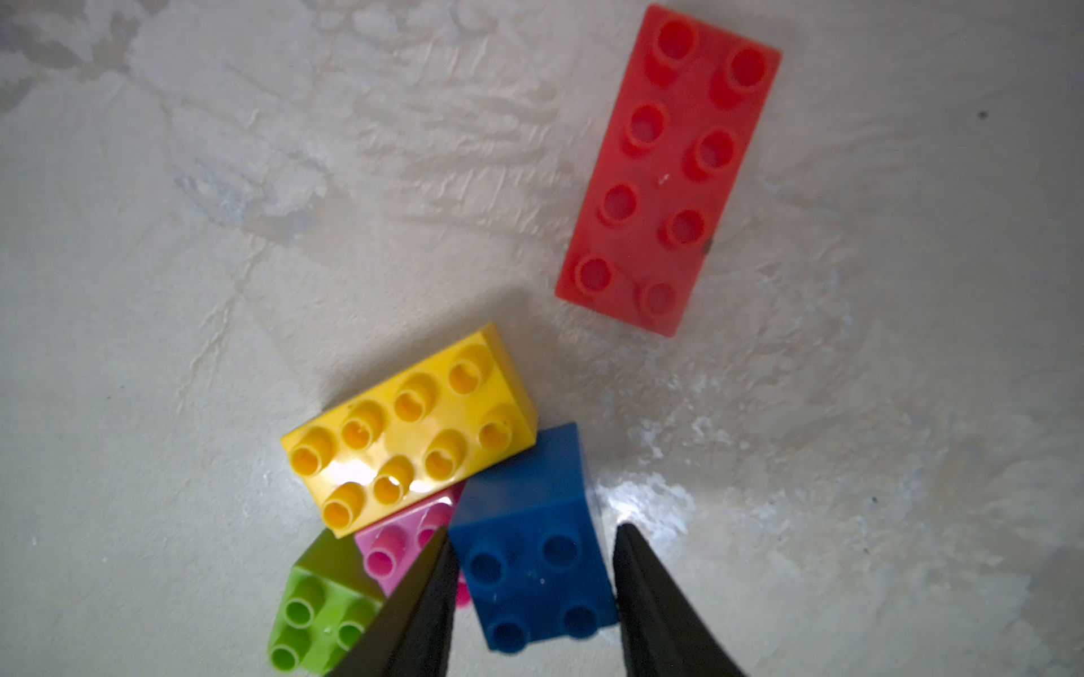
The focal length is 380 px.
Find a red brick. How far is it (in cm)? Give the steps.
Position in the image: (667, 170)
Endpoints: (601, 148), (729, 196)
Size in pixels = √((729 − 601)² + (196 − 148)²) = 137 px
Actual size ≈ 3.1 cm
Depth = focal length × actual size / size in pixels = 380 × 3.1 / 137 = 8.6 cm
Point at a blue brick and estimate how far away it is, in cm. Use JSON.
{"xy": [529, 556], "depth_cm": 8.2}
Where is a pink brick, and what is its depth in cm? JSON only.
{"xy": [405, 540], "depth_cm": 10.6}
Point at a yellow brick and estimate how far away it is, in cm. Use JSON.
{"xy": [410, 426], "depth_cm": 10.1}
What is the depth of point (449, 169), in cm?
10.9
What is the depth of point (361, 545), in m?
0.108
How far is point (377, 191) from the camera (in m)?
0.111
